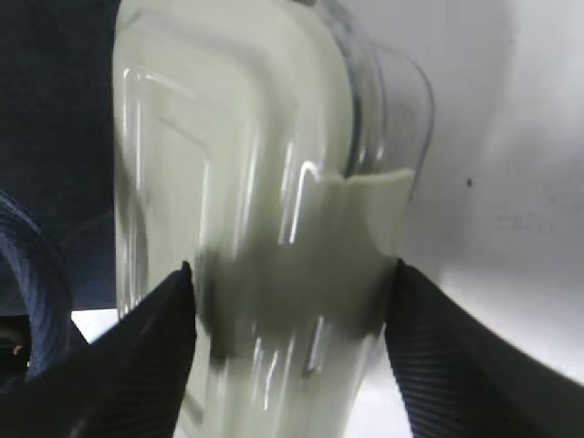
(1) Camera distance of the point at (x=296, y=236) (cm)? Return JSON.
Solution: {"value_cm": 9.8}
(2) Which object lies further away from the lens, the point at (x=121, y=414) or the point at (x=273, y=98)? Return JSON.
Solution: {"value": "point at (x=273, y=98)"}
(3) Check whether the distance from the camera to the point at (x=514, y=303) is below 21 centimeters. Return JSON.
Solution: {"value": true}
